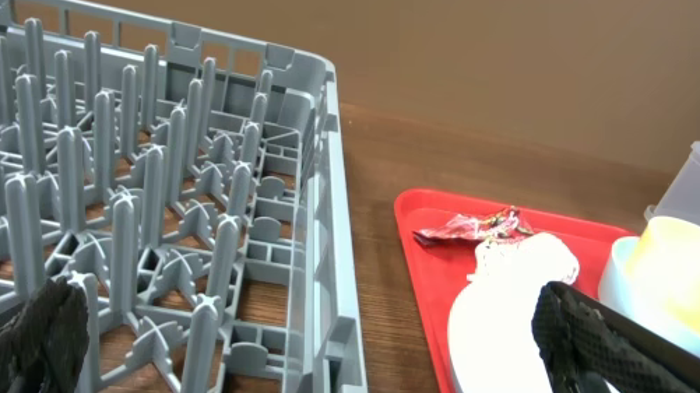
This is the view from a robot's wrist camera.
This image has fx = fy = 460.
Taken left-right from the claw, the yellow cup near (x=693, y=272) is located 259 mm to the right.
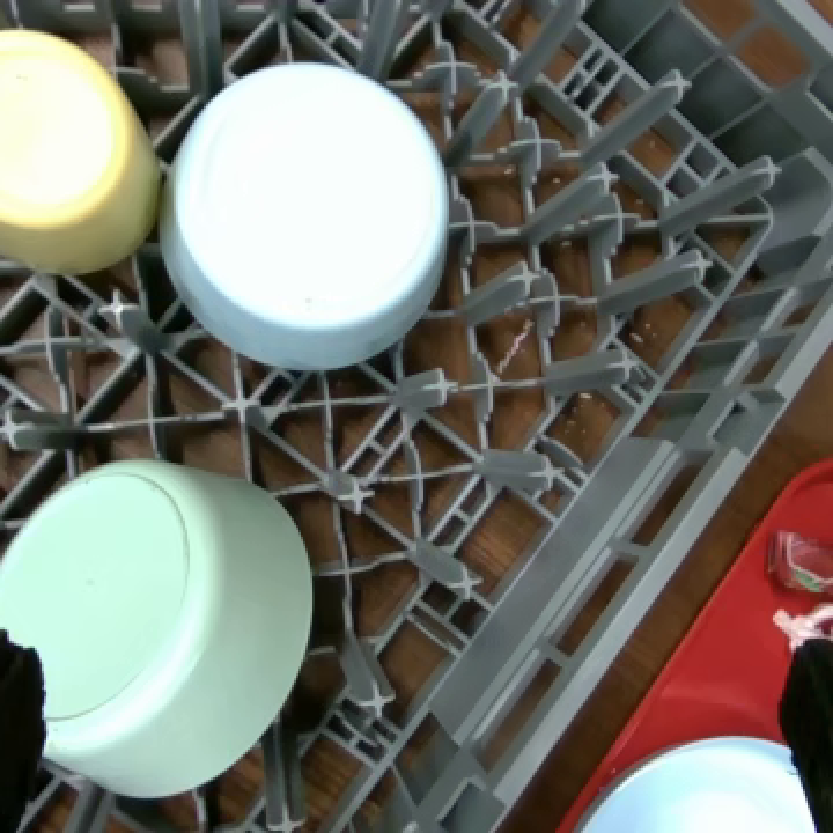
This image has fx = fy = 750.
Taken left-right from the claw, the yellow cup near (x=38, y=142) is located 110 mm to the left.
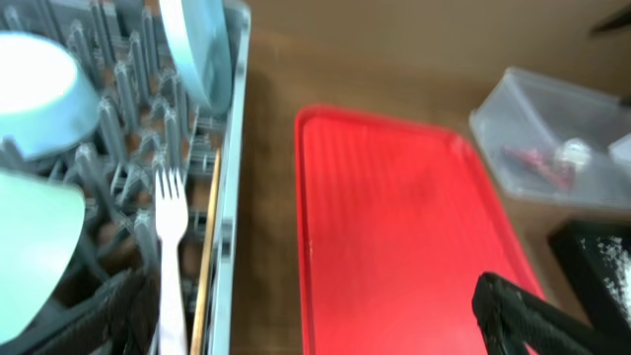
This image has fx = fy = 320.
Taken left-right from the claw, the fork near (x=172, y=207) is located 114 mm to the left.
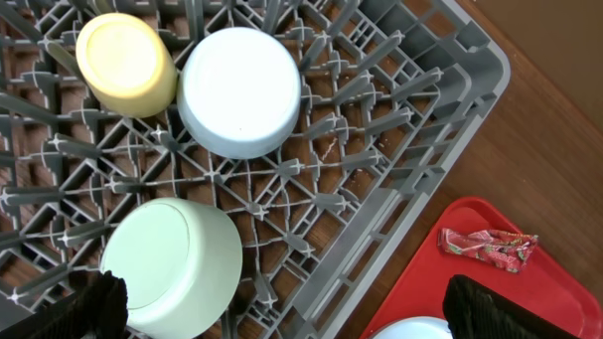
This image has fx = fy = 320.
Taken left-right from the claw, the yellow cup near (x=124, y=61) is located 110 mm to the left.
